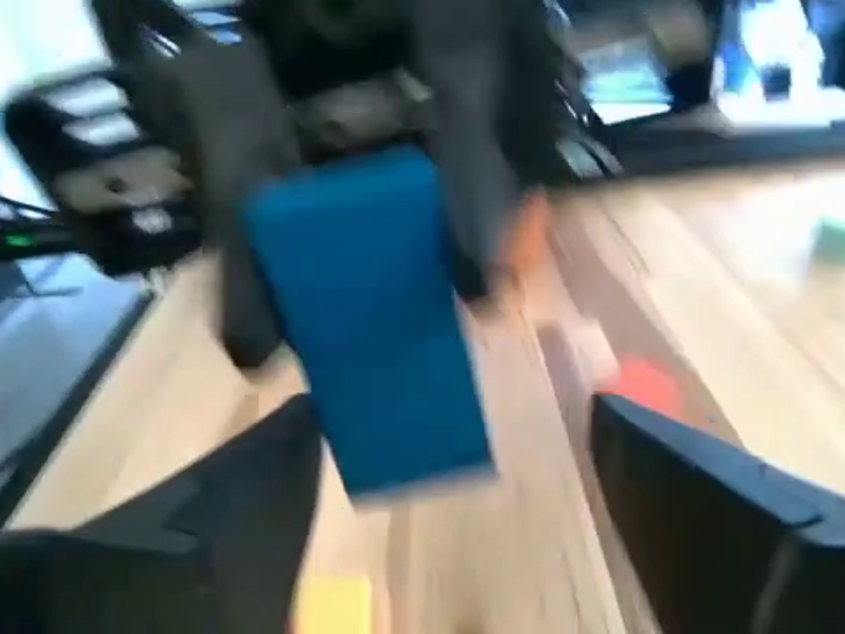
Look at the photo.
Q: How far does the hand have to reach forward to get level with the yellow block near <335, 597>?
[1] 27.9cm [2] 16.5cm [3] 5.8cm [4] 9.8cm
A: [4]
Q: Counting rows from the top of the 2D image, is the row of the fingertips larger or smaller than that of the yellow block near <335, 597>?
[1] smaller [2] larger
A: [1]
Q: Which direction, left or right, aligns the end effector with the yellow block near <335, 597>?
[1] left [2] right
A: [1]
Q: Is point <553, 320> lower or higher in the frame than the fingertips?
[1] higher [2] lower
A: [1]
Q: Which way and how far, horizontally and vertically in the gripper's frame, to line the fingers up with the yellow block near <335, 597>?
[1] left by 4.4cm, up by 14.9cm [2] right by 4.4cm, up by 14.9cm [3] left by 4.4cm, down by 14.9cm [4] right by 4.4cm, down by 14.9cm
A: [3]
